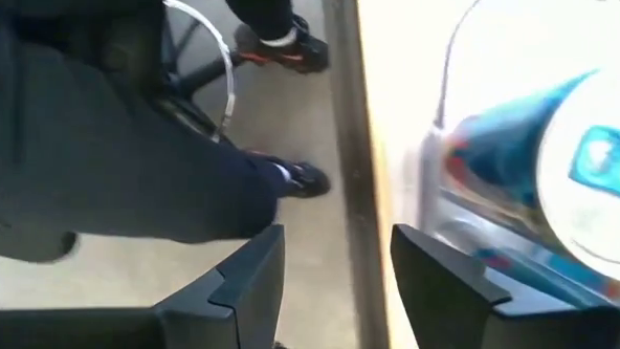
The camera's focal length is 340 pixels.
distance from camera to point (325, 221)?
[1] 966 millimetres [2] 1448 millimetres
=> 1
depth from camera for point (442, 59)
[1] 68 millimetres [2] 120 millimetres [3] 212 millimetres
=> 3
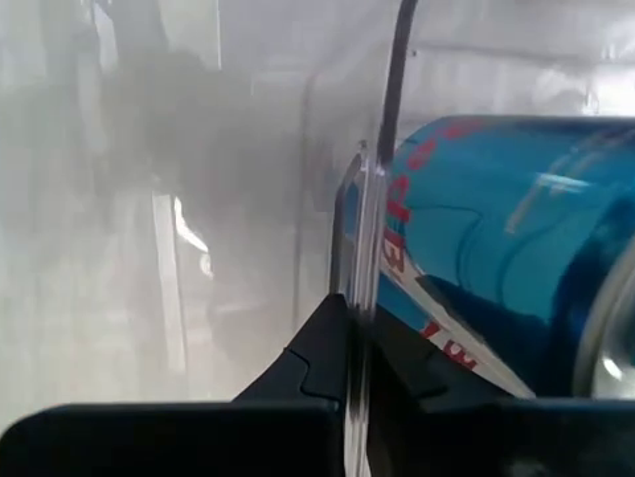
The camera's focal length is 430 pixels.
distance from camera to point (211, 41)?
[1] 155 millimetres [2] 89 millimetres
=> 1
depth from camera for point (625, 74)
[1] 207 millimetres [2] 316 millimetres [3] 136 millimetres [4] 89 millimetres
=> 1
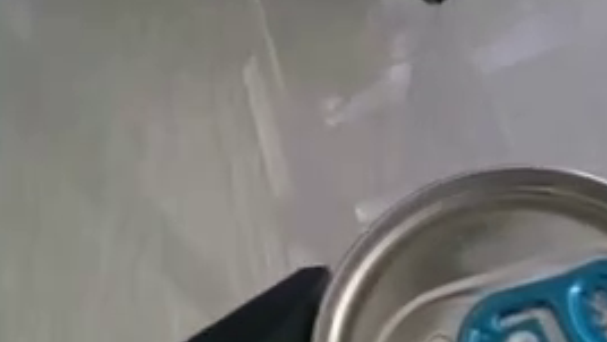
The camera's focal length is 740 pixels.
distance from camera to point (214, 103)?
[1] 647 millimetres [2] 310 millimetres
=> 2
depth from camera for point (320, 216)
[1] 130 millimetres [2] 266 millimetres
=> 2
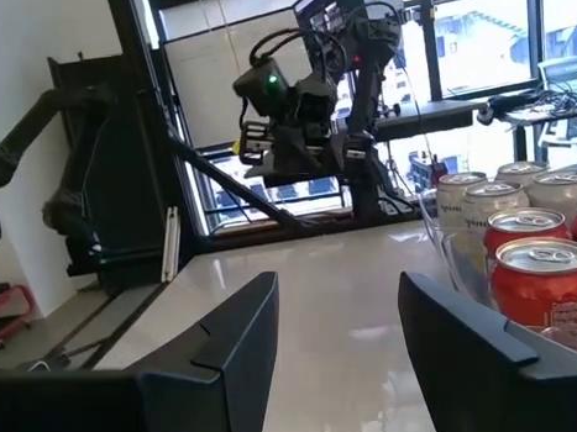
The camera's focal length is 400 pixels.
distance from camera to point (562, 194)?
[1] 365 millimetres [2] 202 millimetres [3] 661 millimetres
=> 1
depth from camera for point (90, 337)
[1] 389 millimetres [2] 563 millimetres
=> 2
